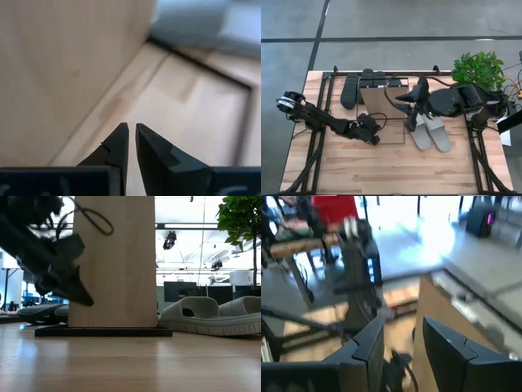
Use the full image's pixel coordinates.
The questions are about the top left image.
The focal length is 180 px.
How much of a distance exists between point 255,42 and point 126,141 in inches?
9.88

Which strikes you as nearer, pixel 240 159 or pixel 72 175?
pixel 72 175

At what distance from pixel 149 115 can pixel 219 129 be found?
0.228ft

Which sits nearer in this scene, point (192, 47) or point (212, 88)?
point (212, 88)

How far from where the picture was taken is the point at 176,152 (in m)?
0.070

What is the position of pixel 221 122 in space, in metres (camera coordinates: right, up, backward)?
(0.089, -0.024, -0.180)

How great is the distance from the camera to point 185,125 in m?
0.172

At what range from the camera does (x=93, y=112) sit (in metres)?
0.165

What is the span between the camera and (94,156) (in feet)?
0.211

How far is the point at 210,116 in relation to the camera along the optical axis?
0.182 m

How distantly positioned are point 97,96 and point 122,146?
0.099 metres

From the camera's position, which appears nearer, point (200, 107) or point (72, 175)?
point (72, 175)

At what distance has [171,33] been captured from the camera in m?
0.226

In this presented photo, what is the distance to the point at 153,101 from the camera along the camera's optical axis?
0.594ft

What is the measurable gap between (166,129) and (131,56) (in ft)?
0.298

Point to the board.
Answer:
(23, 71)

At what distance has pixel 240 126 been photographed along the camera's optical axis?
0.181 m

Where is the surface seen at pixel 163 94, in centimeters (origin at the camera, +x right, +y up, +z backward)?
(3.4, 0.4, -18.8)
